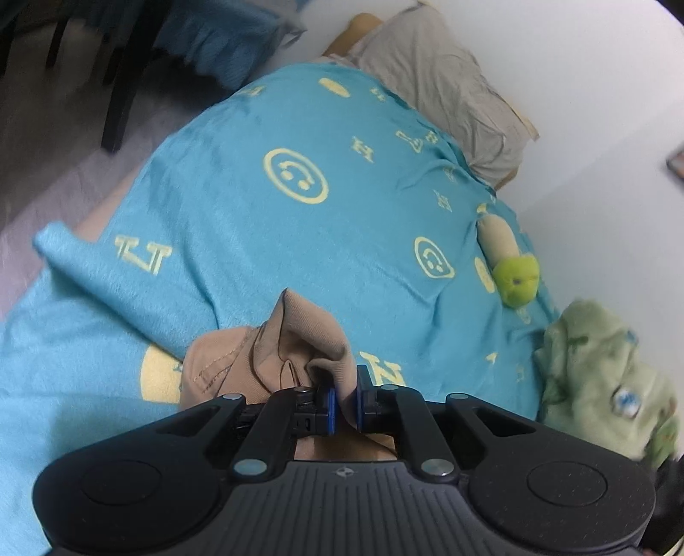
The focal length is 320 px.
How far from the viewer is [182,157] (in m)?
0.236

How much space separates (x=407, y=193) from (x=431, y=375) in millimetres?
302

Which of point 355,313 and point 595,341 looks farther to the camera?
point 595,341

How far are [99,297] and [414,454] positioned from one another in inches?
5.70

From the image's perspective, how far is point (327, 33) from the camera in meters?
0.837

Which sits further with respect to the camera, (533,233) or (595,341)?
(533,233)

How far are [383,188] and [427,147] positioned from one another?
34.7 cm

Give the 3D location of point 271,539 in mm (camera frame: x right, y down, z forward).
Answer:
(-12, 39, 40)

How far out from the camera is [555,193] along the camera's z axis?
1.174 meters

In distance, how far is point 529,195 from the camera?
1213 millimetres

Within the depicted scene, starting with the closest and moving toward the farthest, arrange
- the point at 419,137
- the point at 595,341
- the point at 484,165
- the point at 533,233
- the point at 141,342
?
the point at 141,342 → the point at 595,341 → the point at 419,137 → the point at 484,165 → the point at 533,233

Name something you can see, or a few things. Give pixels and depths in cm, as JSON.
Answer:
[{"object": "blue bed cover", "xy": [265, 240], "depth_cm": 23.9}, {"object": "tan garment", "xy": [295, 338], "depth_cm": 13.1}, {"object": "green plush toy", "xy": [517, 278], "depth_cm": 53.2}, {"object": "pale green blanket", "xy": [607, 377], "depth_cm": 36.4}, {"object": "grey pillow", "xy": [445, 99], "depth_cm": 80.5}]

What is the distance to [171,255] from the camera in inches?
7.18

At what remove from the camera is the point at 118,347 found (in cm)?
13.4

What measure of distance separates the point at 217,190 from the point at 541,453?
261 millimetres

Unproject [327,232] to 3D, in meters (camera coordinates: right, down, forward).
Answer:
(-0.015, -0.060, 0.289)

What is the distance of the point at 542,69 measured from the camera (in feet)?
2.613

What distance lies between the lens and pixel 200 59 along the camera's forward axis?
2.071 ft
